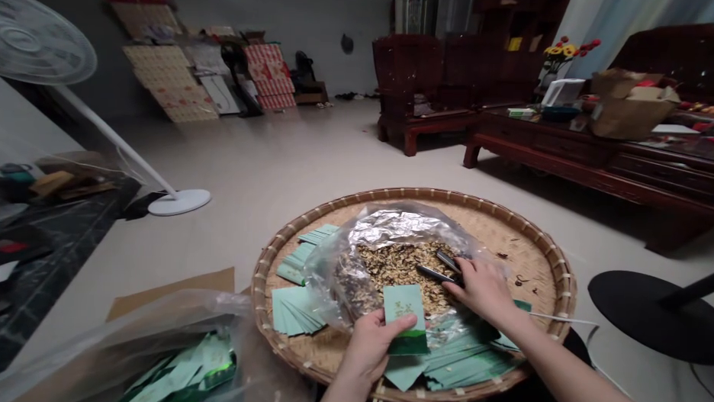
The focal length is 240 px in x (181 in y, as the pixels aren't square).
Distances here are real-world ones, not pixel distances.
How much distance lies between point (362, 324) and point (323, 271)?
0.452 ft

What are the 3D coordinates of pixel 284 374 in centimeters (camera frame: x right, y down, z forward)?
(-12.6, 40.2, 41.4)

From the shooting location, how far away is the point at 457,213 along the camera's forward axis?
0.717 metres

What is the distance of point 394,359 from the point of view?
33.7 cm

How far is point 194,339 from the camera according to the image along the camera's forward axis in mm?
710

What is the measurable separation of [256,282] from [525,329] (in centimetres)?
49.8

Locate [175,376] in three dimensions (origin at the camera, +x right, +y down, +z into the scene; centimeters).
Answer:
(-39.1, 50.8, 54.6)

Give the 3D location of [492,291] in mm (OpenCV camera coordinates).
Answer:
(203, 181, 323)

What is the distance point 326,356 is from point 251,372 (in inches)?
7.01

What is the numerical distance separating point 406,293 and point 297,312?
0.276 meters

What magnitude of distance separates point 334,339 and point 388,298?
0.204 m

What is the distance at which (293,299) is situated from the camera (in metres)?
0.527

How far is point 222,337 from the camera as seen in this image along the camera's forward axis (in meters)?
0.640

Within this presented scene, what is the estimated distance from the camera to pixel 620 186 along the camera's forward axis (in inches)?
39.37

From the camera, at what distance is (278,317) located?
1.584 ft

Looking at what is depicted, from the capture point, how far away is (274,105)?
4.744 metres

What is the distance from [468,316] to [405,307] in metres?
0.139

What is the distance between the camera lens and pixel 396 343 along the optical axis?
0.314 meters
